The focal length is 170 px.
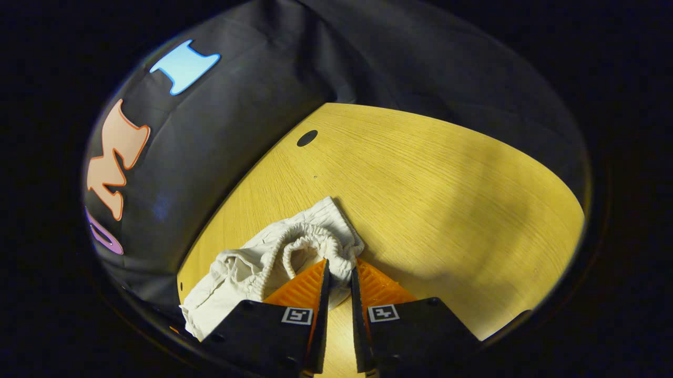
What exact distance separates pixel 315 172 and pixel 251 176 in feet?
0.766

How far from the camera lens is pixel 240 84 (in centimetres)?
27.5

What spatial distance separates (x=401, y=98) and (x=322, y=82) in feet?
0.879

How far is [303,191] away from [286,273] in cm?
14.4

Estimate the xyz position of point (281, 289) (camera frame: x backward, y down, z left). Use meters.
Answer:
(-0.084, 0.068, 0.035)

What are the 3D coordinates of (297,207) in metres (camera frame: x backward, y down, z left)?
(-0.231, 0.022, 0.055)

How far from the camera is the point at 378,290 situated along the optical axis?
8.2cm

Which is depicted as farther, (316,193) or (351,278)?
(316,193)

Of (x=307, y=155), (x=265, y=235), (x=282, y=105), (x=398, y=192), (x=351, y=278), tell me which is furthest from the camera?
(x=282, y=105)

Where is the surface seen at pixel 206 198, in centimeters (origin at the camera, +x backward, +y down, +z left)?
(-39.2, 1.9, 39.0)

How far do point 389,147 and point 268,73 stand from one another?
376 mm

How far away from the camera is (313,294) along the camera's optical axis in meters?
0.082

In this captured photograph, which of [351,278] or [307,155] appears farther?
[307,155]

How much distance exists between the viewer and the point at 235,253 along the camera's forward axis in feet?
0.456

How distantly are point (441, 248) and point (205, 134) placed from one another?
19.98 inches

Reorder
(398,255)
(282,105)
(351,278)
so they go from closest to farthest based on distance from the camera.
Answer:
(351,278)
(398,255)
(282,105)

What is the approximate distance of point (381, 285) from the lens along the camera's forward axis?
0.087 metres

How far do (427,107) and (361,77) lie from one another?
255 mm

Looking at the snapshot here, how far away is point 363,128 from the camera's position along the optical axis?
0.897 feet

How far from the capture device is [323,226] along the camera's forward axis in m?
0.170

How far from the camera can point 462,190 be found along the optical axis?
129 mm

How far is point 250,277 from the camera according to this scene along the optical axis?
4.48 inches

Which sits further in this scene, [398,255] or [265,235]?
[265,235]
